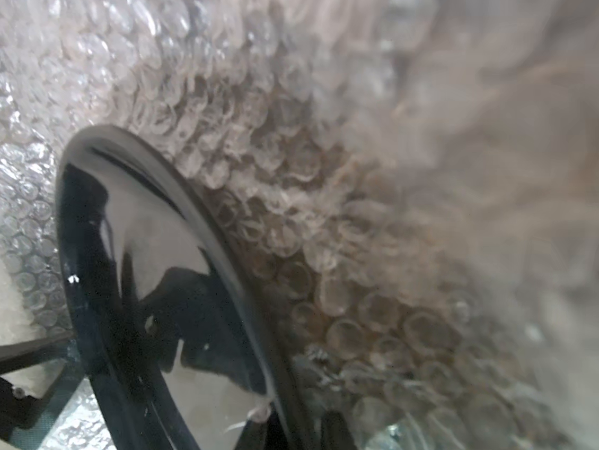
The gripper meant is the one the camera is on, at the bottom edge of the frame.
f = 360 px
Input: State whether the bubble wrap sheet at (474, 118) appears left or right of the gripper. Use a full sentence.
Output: Measured against the claw, the bubble wrap sheet at (474, 118) lies right.
